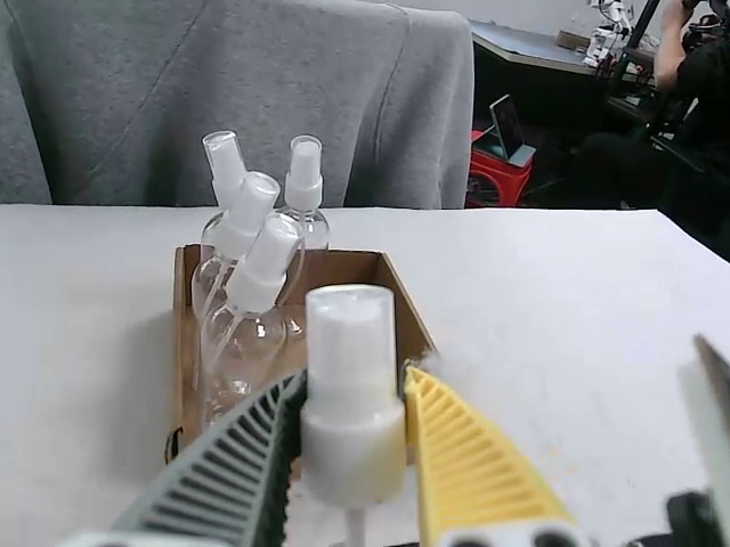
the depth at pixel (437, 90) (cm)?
The depth is 53.9 cm.
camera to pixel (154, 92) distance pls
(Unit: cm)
About 45.0 cm from the camera.
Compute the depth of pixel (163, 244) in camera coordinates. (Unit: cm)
Estimated at 44.0 cm.
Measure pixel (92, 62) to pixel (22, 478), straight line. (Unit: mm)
Estimated: 327 mm.
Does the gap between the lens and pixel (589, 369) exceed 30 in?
nope
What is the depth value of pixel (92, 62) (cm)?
Estimated at 42.4 cm.
